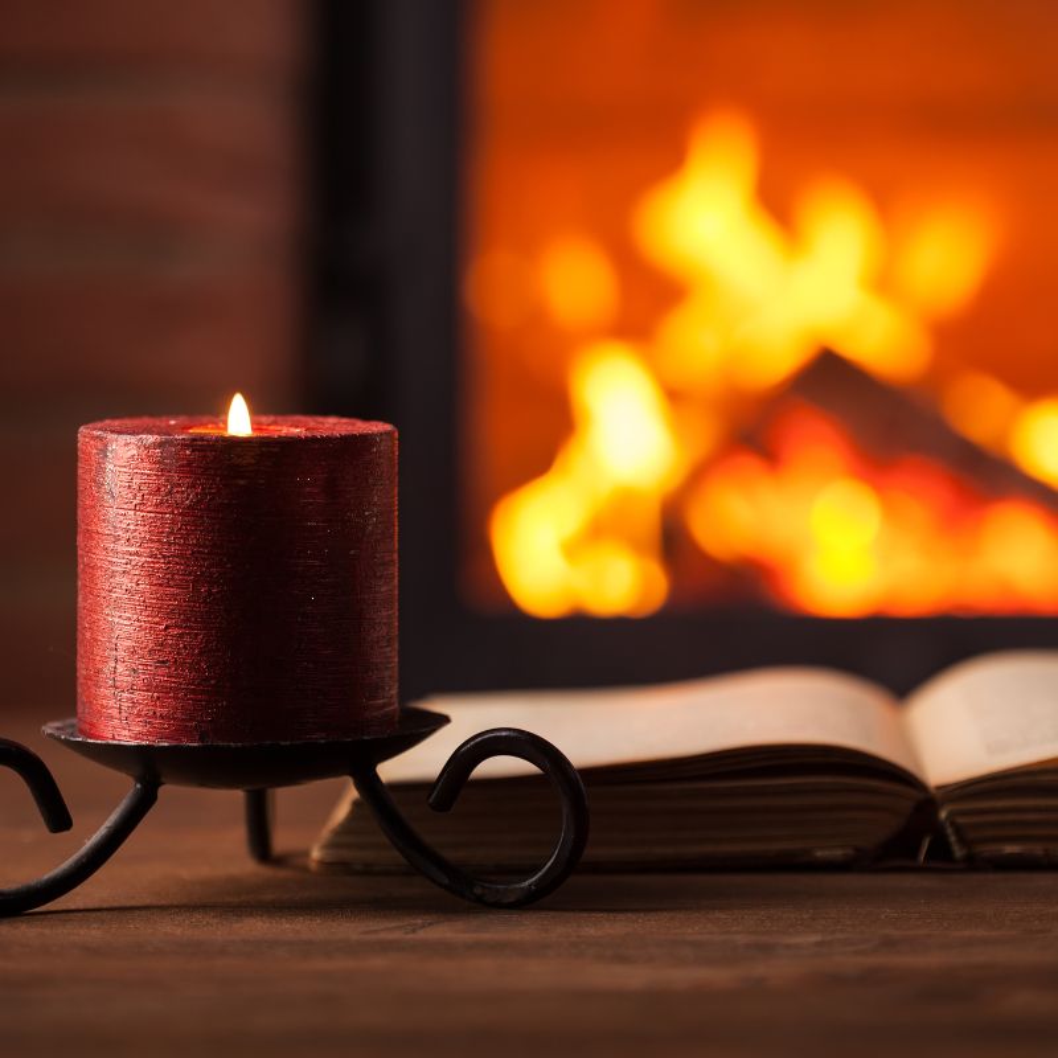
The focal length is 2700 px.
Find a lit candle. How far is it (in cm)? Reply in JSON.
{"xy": [236, 578], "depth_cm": 60.4}
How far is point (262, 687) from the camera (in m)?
0.603
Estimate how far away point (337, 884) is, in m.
0.660
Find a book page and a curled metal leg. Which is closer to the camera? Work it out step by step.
Book page: pixel (671, 720), depth ≈ 72.8 cm
Curled metal leg: pixel (450, 796), depth ≈ 62.7 cm
Comparison: 62.7 < 72.8
Closer to the camera: curled metal leg
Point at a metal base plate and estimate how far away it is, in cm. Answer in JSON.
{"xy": [246, 757], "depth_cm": 59.7}
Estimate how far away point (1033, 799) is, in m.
0.669
